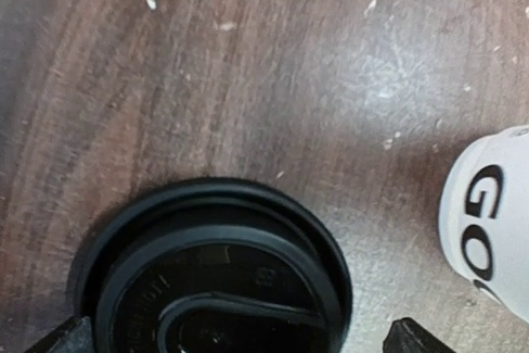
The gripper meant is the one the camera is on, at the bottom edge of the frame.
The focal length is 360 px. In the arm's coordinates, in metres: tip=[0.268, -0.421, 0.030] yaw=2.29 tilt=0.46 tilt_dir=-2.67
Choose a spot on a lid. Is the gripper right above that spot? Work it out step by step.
Lid: pixel (215, 287)
Spot straight below the gripper: (241, 339)
Gap right in the picture ≈ -0.007 m
Gap up in the picture ≈ 0.017 m
Picture right, in the arm's axes = (cos(yaw), sin(yaw)) = (cos(2.29), sin(2.29)) = (-0.659, 0.752)
Picture up, in the arm's axes = (-sin(yaw), cos(yaw)) = (-0.752, -0.659)
Move = gap right × picture right + gap up × picture up = -0.007 × (-0.659, 0.752) + 0.017 × (-0.752, -0.659) = (-0.008, -0.016) m
New position = tip + move = (0.268, -0.421) + (-0.008, -0.016) = (0.260, -0.437) m
Distance to move = √((-0.008)² + (-0.016)²) = 0.018 m
Lined up (within 0.02 m)? 0.018 < 0.02, so yes
